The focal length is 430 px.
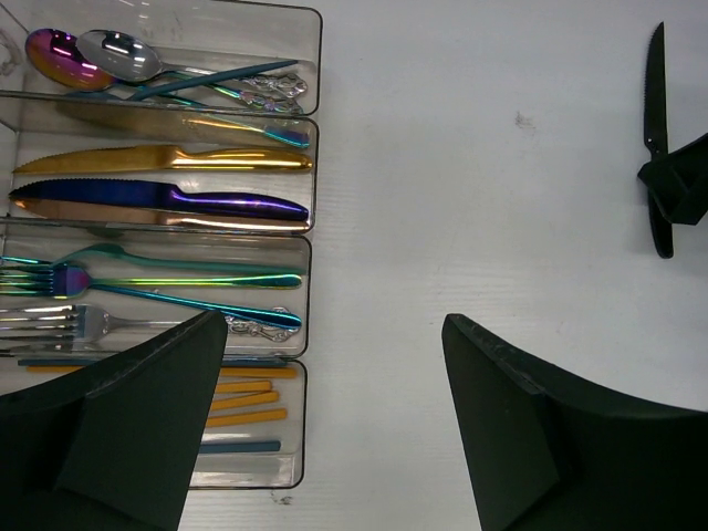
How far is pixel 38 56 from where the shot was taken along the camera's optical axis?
0.298 meters

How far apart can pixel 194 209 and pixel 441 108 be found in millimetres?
214

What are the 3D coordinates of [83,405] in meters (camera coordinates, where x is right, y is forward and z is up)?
(-0.045, 0.072, -0.022)

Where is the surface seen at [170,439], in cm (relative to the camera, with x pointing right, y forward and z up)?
(-4.4, 10.6, -4.1)

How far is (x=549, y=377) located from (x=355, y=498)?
27.4cm

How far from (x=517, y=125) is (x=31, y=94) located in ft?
1.230

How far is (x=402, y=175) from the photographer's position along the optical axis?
346 millimetres

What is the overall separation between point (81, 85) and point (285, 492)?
332 mm

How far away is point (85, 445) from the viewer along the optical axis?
0.073 metres

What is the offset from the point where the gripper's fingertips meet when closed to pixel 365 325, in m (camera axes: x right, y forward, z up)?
(0.018, 0.181, -0.024)

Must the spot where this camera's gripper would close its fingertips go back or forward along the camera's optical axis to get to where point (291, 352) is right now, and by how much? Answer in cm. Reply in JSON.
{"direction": "forward", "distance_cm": 17.2}

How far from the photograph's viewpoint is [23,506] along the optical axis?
0.063 meters

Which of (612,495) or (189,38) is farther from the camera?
(189,38)

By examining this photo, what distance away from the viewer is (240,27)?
0.343m

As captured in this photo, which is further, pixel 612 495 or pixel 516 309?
pixel 516 309

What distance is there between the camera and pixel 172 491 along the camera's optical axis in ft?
0.353

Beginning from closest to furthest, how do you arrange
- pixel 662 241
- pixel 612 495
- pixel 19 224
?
pixel 612 495 < pixel 19 224 < pixel 662 241

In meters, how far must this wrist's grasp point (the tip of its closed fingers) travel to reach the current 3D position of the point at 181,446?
0.060

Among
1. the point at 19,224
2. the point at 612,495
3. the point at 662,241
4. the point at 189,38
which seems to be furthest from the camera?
the point at 662,241

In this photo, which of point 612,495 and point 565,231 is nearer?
point 612,495

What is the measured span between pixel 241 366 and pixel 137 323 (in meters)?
0.081

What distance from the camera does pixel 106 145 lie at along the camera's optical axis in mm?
323

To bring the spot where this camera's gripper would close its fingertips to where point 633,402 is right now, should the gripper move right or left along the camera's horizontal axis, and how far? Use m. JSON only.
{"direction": "right", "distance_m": 0.054}

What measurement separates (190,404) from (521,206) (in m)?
0.312

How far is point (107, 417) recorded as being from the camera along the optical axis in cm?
7.9

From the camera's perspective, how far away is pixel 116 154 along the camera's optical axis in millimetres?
320

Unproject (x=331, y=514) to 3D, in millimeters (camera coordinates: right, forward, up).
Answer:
(-13, 314, -177)
